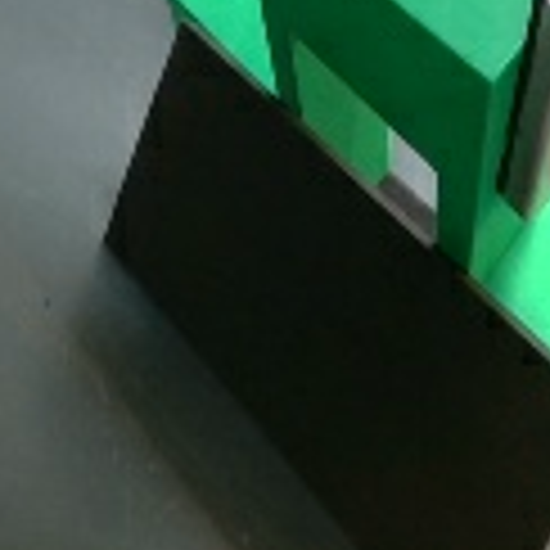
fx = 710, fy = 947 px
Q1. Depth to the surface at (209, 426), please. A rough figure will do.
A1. roughly 16 centimeters

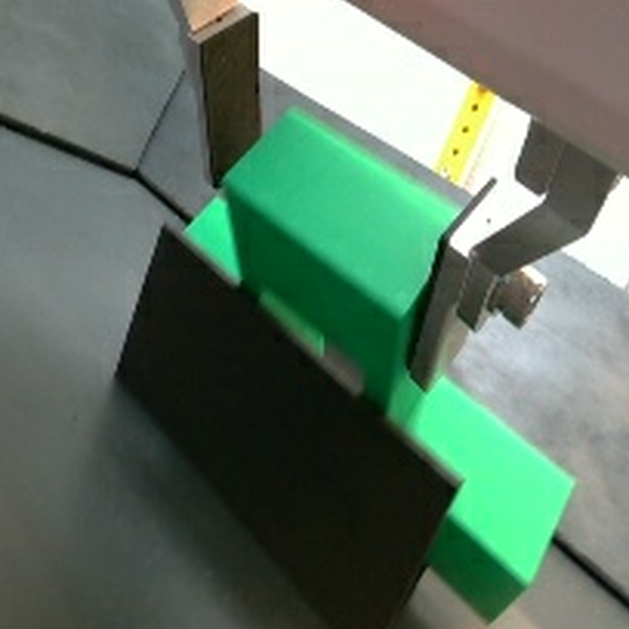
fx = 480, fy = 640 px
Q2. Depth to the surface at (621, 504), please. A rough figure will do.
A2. roughly 33 centimeters

